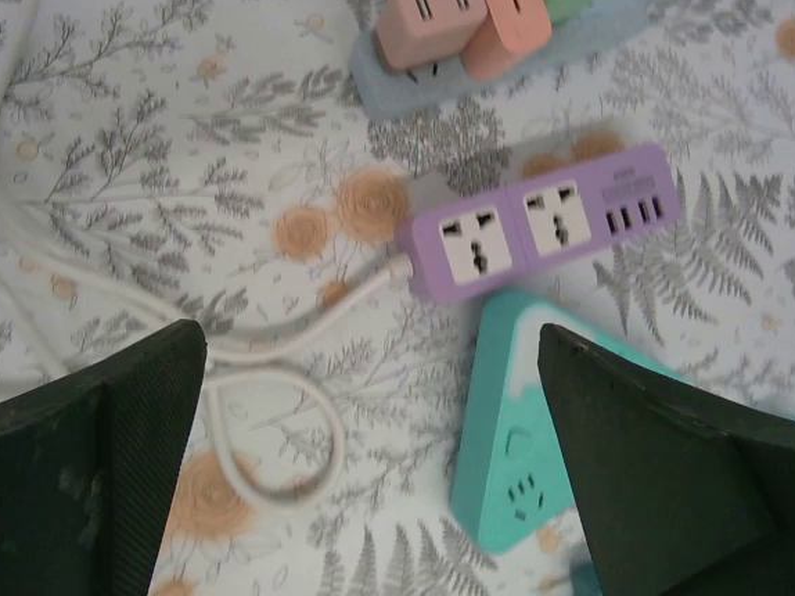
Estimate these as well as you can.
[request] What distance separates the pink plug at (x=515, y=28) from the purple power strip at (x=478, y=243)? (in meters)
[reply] 0.103 metres.
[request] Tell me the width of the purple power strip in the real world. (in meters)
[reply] 0.047 metres.
